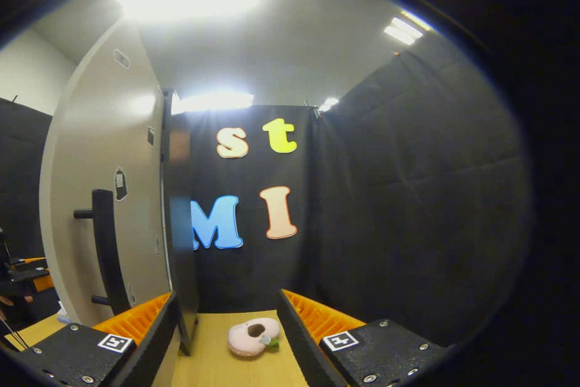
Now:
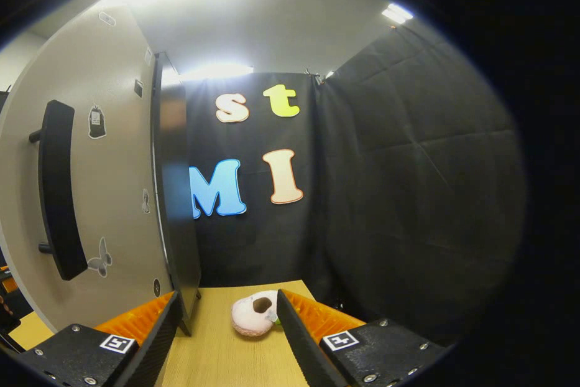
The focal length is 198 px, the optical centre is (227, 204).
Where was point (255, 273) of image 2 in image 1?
[251, 301]
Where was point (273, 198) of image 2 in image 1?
[269, 233]
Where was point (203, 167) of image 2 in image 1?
[203, 201]
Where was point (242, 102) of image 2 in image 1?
[242, 137]
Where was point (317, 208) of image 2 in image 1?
[310, 243]
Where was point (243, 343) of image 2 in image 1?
[238, 362]
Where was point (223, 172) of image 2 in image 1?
[222, 208]
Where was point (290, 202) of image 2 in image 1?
[285, 237]
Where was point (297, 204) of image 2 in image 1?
[291, 239]
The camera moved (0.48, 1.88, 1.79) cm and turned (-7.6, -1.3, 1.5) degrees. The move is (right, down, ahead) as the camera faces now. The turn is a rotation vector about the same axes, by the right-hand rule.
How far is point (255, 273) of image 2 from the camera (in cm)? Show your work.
Same point in image 1: (251, 301)
Lens distortion: too large to triangulate
Estimated depth ≈ 30.0 cm
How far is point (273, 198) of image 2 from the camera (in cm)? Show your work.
Same point in image 1: (269, 233)
Lens distortion: small
With the camera's turn undone = (269, 233) rotated by (7.6, 1.3, -1.5) degrees = (274, 205)
Shift in y = 205 - 198 = 7 px, too small to triangulate
Estimated depth ≈ 29.3 cm
